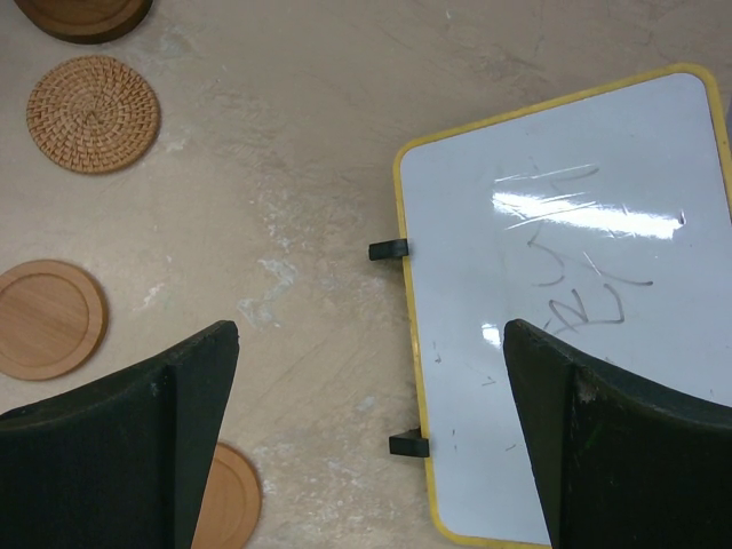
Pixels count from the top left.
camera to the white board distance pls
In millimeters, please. 294
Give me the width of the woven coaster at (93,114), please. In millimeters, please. 97
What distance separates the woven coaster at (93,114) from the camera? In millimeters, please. 357
